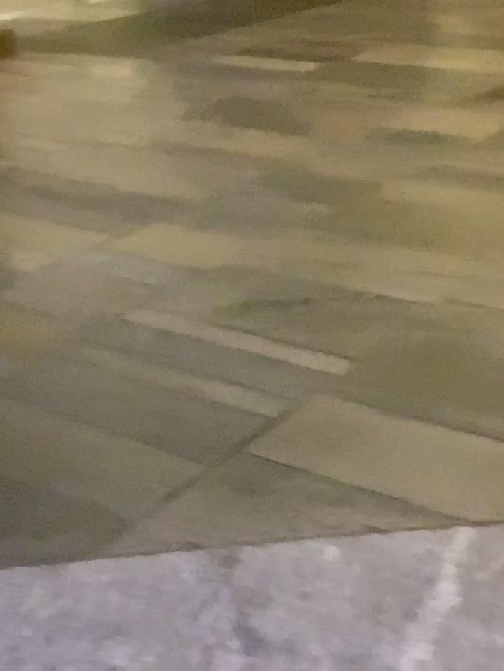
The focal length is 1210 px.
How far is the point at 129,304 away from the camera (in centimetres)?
212

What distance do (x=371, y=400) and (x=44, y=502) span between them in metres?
0.49

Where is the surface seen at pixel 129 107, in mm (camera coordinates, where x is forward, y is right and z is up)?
(3512, -355, 661)

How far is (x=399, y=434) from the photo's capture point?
1.64 metres

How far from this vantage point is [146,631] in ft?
4.18

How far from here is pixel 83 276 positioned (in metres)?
2.27

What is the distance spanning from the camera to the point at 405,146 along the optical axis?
9.91 feet

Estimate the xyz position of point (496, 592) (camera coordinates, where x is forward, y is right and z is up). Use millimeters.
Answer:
(1306, 265, -279)

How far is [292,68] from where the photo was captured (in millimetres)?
3969

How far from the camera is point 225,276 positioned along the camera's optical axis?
222cm

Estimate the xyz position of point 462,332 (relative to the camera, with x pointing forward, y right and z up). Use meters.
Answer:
(1.93, 0.34, 0.00)

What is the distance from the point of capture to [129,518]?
1.48m

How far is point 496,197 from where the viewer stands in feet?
8.53
